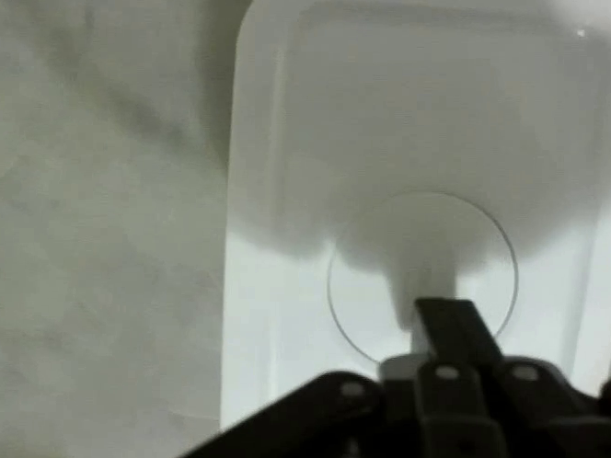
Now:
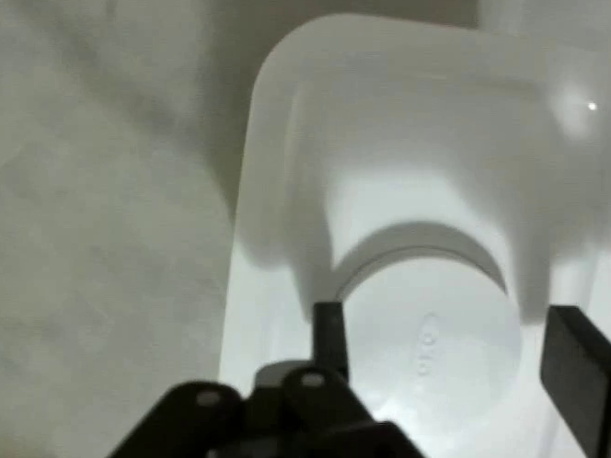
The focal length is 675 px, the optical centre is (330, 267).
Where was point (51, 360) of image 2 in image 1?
[57, 369]
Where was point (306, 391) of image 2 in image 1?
on the gripper
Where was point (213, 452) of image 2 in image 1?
on the gripper
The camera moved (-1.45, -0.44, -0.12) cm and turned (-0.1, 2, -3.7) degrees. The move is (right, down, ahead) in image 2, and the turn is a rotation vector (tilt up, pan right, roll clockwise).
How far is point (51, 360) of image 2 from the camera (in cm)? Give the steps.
Match in image 1: (57, 369)
Lens distortion: small
With the camera's turn undone = (57, 369) rotated by (0.1, -2, 3.7) degrees = (23, 350)
Disparity in x = 23 - 51 = -28 px
Pixels from centre = 23 - 330 = -307 px
Depth = (focal length · move right - pixels from centre · move ahead) / disparity = (675 · (-1.45) - (-307) · (-0.12)) / (-28) = (-978.75 - 36.84) / (-28) = -1015.59 / (-28) = 36.3 cm
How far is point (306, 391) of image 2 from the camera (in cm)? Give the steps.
Match in image 1: it moves with the camera, so can't triangulate
Depth ≈ 12.1 cm
